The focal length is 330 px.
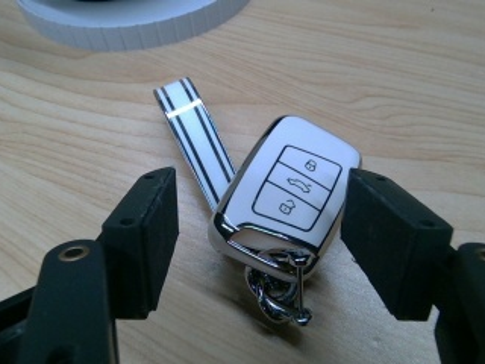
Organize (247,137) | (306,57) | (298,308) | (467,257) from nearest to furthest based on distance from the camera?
(467,257)
(298,308)
(247,137)
(306,57)

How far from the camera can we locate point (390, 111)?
0.16 meters

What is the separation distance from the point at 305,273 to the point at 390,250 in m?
0.03

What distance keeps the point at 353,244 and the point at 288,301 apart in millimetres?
28

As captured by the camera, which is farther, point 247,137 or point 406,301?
point 247,137

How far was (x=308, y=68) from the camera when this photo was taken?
180 millimetres

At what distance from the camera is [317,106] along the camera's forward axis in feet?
0.54

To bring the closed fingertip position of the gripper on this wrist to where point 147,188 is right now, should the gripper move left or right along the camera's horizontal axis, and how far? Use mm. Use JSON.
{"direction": "left", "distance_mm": 30}

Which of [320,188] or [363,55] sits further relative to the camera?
[363,55]

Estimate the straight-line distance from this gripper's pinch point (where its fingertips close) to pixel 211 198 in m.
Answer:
0.02

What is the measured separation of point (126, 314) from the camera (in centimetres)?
7.3

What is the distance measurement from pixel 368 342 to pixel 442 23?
0.629 feet

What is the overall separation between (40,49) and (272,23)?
14.2cm

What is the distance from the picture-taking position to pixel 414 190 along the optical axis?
13.9 centimetres

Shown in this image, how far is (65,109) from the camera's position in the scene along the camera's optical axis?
0.17 meters

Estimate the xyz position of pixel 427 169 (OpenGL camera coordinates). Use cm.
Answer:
(8.0, 0.6, -14.4)

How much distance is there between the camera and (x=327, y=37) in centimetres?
19.5

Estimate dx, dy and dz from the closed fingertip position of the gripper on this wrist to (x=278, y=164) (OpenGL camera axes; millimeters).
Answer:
(6, 12, -2)

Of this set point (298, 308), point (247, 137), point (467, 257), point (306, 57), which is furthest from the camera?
point (306, 57)

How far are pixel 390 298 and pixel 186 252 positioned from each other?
7.4cm

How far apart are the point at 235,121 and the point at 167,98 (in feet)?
0.12

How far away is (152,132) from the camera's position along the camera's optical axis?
0.16 meters

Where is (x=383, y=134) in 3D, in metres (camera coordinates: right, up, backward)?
(0.065, 0.022, -0.155)

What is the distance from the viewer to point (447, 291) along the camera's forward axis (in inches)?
2.65

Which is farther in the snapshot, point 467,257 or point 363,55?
point 363,55

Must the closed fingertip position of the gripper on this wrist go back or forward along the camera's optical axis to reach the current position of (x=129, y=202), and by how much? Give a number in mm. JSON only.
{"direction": "back", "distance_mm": 35}

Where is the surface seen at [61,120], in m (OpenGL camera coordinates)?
(-0.091, 0.031, -0.163)
